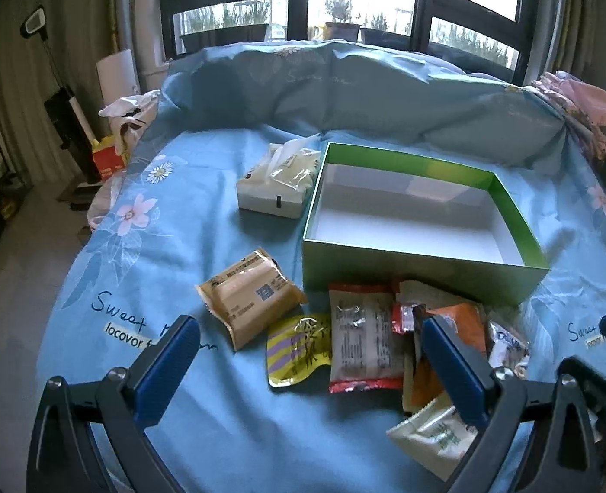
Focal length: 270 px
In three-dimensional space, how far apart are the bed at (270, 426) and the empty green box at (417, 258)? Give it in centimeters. Around 18.5cm, point to point.
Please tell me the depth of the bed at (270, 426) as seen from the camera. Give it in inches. 6.8in from the camera.
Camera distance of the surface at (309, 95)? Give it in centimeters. 53.2cm or so.
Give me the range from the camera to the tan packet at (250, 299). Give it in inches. I'd estimate 9.2in.
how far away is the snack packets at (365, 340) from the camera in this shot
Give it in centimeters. Approximately 19.9cm.
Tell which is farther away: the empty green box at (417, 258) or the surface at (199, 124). The surface at (199, 124).
